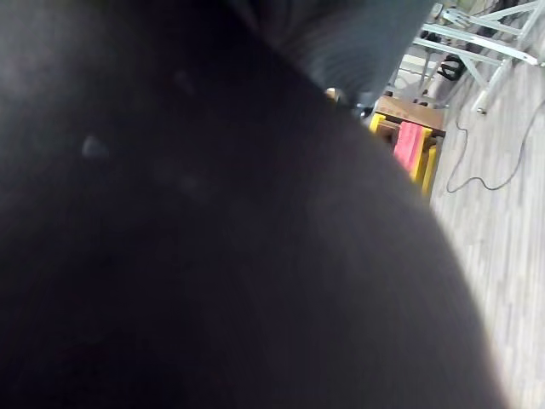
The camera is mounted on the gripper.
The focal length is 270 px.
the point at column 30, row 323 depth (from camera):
6 cm.
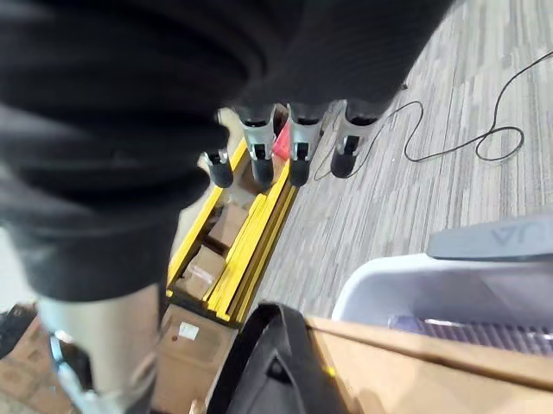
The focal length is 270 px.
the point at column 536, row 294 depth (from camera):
22 cm.
